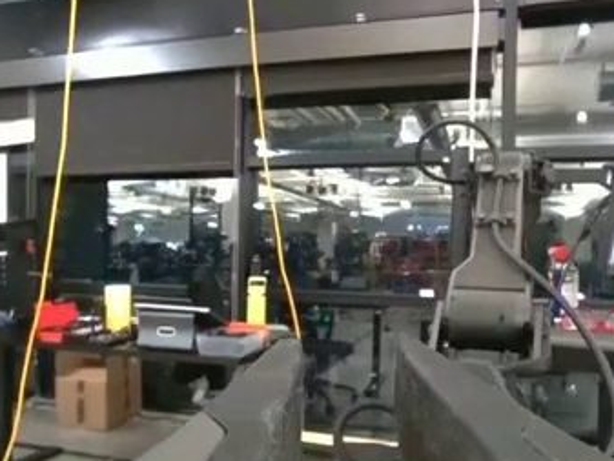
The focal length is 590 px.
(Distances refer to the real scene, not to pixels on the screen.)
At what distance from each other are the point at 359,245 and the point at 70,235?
65.74 inches

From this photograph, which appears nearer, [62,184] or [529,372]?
[529,372]

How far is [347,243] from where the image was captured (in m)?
3.475

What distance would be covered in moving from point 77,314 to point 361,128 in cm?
171.5

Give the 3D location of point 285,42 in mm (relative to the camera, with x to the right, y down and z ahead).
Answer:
(-105, -878, 2819)

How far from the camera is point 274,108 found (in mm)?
3052

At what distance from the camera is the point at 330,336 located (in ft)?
11.533

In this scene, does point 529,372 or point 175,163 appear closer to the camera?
point 529,372

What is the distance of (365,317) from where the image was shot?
346.8 centimetres

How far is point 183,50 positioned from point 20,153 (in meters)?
1.128

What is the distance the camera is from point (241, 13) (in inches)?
115.13

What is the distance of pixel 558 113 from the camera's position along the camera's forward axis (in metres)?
3.079

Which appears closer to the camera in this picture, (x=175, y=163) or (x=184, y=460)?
(x=184, y=460)

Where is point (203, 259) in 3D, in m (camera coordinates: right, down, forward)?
(-0.589, 0.168, 3.319)

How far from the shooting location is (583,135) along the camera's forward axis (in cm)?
304.5

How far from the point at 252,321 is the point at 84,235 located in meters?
1.274

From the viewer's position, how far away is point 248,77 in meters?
2.954

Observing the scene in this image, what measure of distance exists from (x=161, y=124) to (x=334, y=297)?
1377mm

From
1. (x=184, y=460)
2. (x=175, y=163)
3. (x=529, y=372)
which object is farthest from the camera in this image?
(x=175, y=163)

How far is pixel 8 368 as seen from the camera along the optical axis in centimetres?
269.9

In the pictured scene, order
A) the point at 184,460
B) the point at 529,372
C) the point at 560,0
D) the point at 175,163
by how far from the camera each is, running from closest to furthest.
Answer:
the point at 184,460, the point at 529,372, the point at 560,0, the point at 175,163

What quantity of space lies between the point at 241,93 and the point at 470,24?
1117 mm

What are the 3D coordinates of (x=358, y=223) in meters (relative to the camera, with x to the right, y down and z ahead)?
(0.294, -0.038, 3.461)
